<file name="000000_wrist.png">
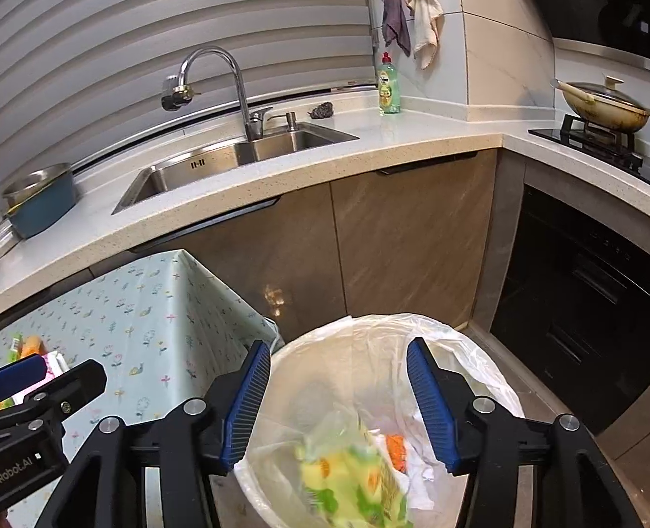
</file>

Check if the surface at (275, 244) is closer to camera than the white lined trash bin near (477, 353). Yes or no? no
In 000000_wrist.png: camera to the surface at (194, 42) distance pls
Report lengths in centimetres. 77.0 cm
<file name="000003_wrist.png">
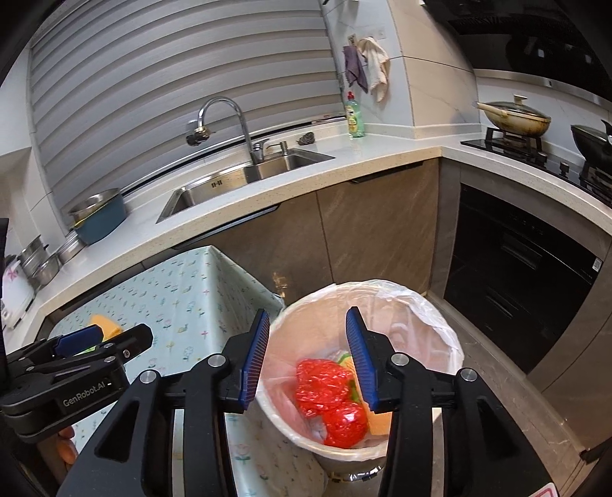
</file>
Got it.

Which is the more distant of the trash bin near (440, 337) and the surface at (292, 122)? the surface at (292, 122)
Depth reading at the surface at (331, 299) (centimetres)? 35.8 cm
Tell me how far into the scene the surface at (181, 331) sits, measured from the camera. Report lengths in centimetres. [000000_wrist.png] 32.6 cm
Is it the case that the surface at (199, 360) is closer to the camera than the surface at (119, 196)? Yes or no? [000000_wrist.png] yes
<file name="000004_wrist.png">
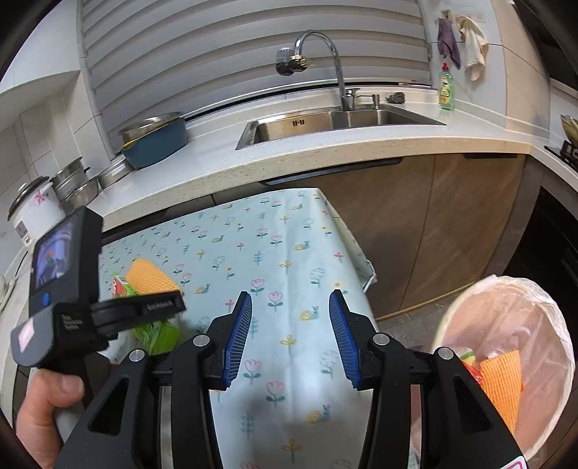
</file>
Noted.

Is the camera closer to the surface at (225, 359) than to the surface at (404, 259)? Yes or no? yes
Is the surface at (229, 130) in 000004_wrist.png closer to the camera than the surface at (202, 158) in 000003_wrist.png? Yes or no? yes
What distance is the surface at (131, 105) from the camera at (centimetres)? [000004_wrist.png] 70.1 cm
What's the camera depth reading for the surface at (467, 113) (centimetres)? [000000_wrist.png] 75.2 cm
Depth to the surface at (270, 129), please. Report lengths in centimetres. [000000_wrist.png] 93.9 cm
